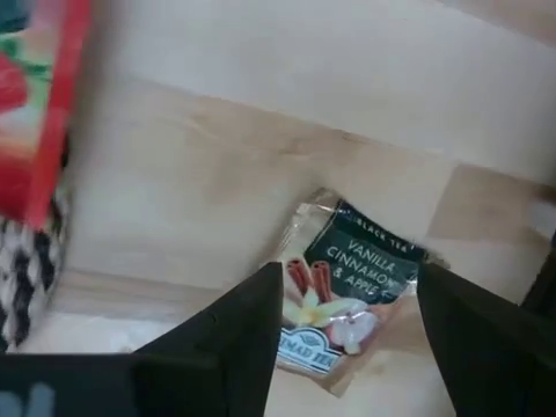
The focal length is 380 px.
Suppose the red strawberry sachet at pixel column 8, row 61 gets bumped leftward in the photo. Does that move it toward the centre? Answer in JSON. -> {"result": "no"}
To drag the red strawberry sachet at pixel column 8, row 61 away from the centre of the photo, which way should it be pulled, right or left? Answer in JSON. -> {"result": "left"}
